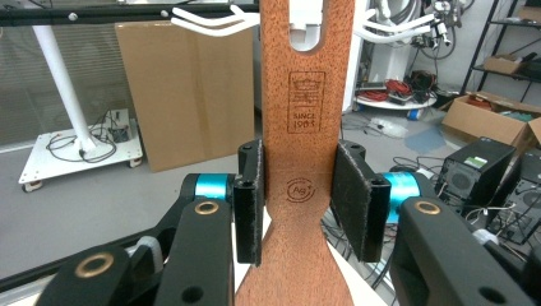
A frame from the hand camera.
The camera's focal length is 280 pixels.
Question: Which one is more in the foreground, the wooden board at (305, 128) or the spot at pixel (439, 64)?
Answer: the wooden board at (305, 128)

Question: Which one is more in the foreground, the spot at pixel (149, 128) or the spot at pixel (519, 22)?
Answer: the spot at pixel (149, 128)

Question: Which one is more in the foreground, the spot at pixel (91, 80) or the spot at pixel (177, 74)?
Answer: the spot at pixel (177, 74)

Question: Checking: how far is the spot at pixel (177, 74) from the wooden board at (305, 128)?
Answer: 5.5 feet

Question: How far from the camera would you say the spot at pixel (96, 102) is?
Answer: 6.8 feet

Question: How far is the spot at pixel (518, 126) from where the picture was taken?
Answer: 5.9 feet

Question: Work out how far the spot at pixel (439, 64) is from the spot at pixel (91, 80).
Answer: 10.5 feet

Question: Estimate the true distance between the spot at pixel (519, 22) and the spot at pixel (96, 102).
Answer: 11.0 feet

